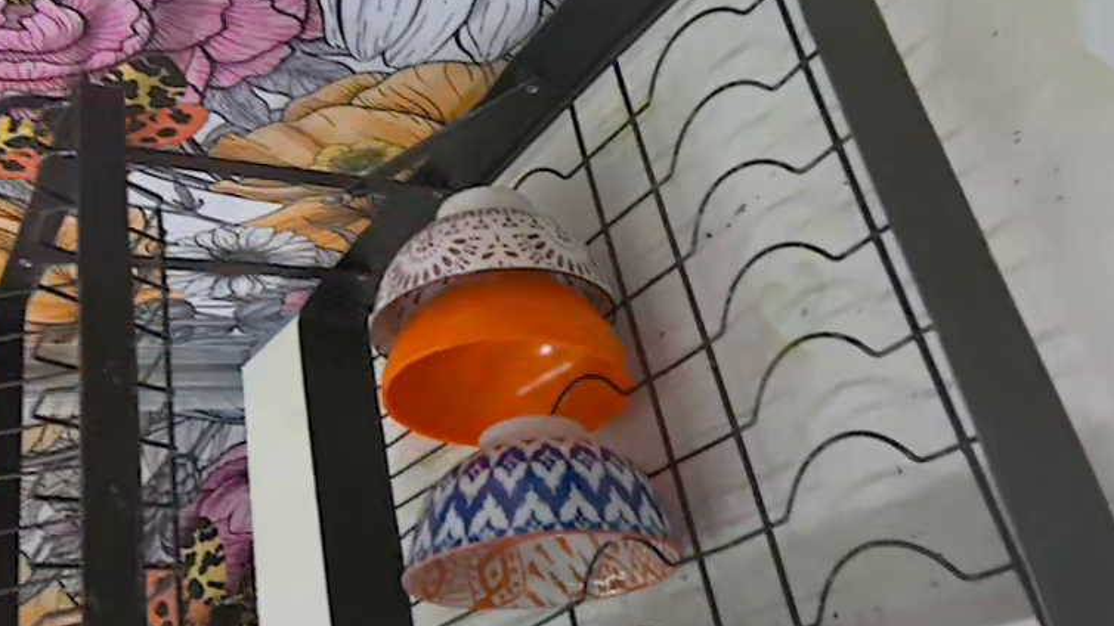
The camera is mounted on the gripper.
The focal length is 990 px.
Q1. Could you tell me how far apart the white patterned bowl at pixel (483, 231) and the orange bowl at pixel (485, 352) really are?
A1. The vector from the white patterned bowl at pixel (483, 231) to the orange bowl at pixel (485, 352) has a length of 6.4 cm.

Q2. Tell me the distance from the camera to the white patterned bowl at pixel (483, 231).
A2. In this image, the depth of the white patterned bowl at pixel (483, 231) is roughly 43.1 cm.

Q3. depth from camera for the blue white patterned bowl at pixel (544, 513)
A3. In this image, the depth of the blue white patterned bowl at pixel (544, 513) is roughly 37.3 cm.

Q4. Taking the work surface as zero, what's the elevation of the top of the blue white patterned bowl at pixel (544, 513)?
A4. The top of the blue white patterned bowl at pixel (544, 513) is 12.0 cm above the work surface.

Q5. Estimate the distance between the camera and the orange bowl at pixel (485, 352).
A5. The camera sees the orange bowl at pixel (485, 352) at a depth of 46.5 cm.

